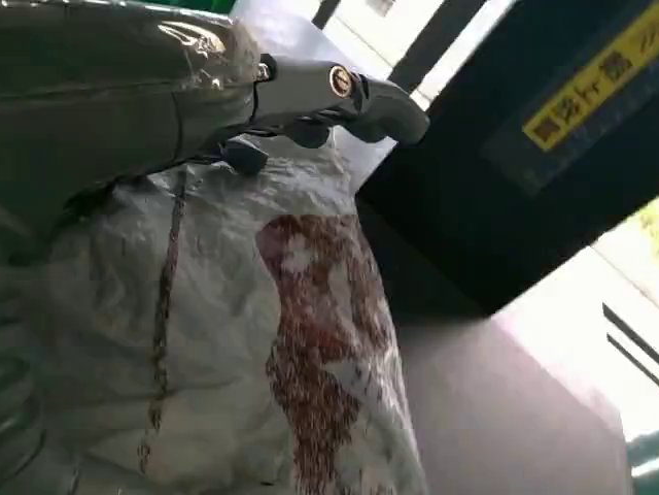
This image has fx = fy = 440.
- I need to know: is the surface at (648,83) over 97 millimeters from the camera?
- yes
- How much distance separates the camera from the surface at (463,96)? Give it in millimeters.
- 289 millimeters
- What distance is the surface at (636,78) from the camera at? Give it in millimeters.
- 241 millimeters
